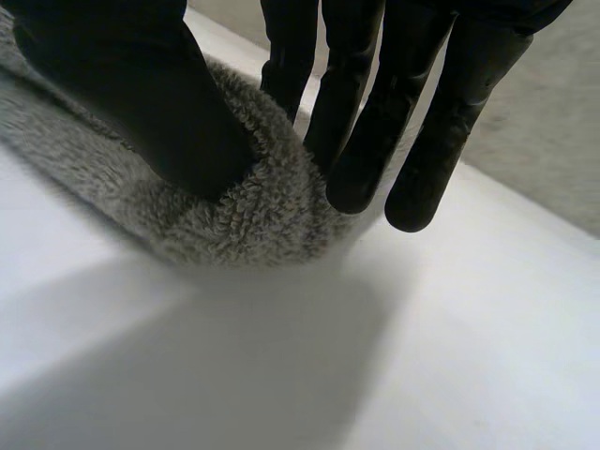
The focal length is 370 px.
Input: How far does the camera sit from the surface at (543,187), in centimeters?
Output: 54.6 centimeters
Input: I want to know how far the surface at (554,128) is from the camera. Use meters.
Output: 0.523 meters
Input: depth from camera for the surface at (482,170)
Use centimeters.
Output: 58.4 centimeters
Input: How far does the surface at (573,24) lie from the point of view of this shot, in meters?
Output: 0.487 meters
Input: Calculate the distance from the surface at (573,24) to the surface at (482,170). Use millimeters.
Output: 217 millimeters
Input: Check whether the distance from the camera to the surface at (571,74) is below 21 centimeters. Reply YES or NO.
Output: NO
